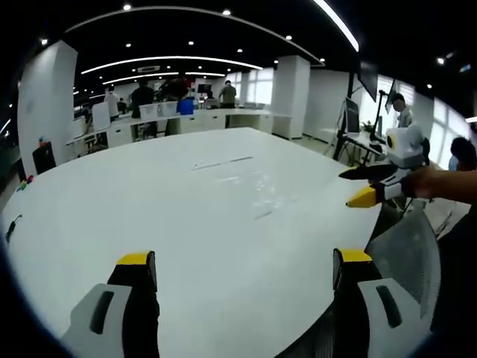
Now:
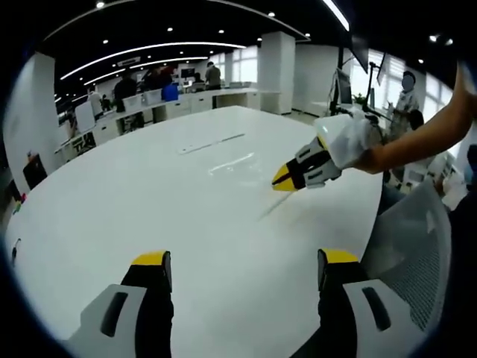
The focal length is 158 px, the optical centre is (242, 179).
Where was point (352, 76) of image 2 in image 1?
[362, 103]
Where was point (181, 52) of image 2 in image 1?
[199, 67]
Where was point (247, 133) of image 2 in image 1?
[255, 156]
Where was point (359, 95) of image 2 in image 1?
[368, 122]
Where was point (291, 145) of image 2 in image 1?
[298, 171]
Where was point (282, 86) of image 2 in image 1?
[294, 111]
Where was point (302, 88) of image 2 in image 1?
[313, 113]
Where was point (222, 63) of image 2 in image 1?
[238, 82]
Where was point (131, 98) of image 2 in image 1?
[147, 106]
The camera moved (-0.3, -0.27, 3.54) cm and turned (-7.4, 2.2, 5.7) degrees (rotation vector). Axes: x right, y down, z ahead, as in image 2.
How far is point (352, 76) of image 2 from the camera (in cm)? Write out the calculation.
Match in image 1: (362, 103)
Lens distortion: too large to triangulate
Depth by eye ≈ 297.7 cm
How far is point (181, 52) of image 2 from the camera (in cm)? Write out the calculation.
Match in image 1: (199, 67)
Lens distortion: too large to triangulate
Depth by eye ≈ 463.9 cm
